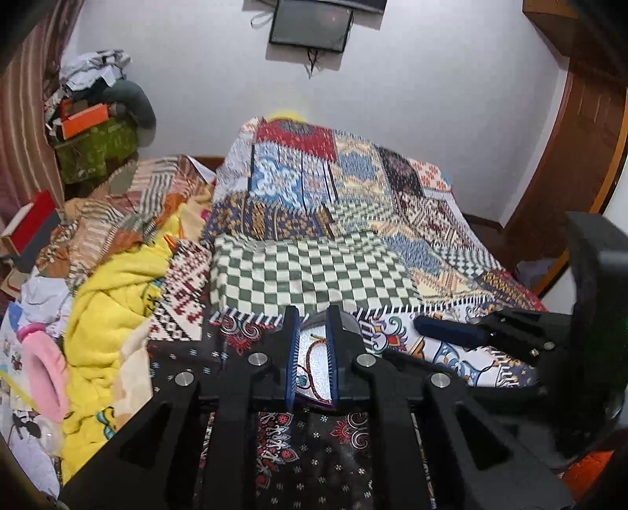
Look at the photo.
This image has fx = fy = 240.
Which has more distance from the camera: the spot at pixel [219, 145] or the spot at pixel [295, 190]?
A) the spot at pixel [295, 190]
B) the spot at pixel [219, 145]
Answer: B)
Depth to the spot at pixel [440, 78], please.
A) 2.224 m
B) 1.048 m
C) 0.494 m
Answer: B)
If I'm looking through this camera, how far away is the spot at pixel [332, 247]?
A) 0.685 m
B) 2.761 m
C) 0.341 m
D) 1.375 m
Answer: C)
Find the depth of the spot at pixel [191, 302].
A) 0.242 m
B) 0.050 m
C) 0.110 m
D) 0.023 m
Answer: A)
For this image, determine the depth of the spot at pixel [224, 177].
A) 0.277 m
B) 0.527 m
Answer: B)
